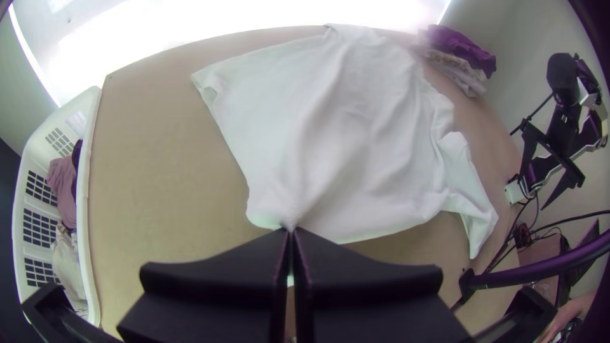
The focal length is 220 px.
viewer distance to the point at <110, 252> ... 9 inches.
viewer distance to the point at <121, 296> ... 8 inches.
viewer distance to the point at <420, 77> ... 18 inches.
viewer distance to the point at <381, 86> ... 16 inches.
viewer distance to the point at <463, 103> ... 19 inches.
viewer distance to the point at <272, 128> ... 14 inches.
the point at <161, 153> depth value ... 12 inches.
